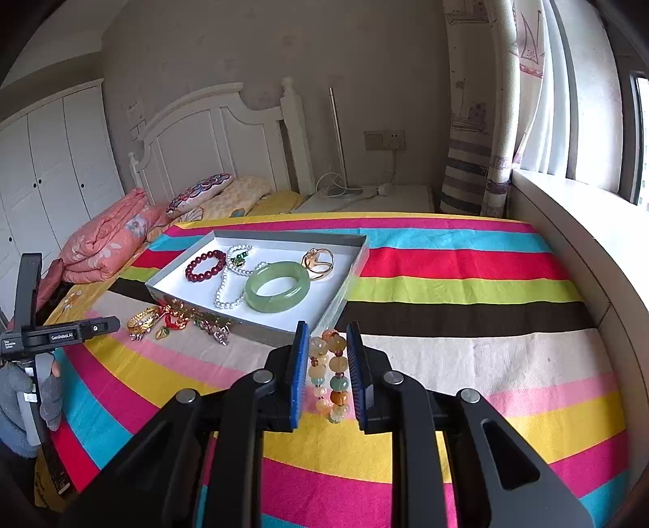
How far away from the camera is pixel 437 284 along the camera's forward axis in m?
0.26

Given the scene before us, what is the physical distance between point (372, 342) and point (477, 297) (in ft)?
0.42

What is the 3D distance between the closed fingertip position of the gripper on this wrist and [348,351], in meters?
0.03

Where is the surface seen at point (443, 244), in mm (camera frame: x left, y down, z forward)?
(-167, -34, 328)

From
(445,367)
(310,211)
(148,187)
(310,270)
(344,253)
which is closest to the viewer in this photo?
(445,367)

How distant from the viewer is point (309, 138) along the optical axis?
1.04 metres

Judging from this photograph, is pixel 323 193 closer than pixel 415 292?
No

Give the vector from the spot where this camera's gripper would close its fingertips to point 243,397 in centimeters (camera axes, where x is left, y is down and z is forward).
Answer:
(2.6, 0.3, -6.3)

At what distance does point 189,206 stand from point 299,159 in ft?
1.78

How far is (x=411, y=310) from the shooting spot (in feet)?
0.78

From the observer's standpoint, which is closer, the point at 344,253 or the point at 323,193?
the point at 344,253

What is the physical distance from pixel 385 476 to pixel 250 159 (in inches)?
51.60

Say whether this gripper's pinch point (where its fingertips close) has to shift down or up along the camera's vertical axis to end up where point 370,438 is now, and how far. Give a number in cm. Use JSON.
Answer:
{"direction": "down", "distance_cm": 8.0}

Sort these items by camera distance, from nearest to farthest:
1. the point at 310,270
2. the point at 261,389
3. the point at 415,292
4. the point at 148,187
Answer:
1. the point at 261,389
2. the point at 415,292
3. the point at 310,270
4. the point at 148,187

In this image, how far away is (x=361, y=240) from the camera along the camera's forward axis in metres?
0.32

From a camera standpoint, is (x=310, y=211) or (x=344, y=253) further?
(x=310, y=211)

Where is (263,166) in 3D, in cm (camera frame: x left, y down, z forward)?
(31.6, -51.1, 115.4)

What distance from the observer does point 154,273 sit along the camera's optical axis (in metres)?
0.40

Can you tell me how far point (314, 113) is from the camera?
0.97 meters

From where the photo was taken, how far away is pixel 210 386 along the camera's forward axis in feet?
0.63

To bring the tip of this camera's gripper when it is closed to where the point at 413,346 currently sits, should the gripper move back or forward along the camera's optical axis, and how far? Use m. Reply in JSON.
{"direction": "forward", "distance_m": 0.073}

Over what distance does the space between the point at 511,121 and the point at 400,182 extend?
0.72m

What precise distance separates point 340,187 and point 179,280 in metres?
0.85

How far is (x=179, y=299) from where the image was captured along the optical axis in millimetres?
261

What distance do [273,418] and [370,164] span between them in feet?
3.62

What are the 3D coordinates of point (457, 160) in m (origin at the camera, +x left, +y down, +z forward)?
(-0.397, -0.327, 0.628)

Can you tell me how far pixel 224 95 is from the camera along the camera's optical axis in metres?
0.97
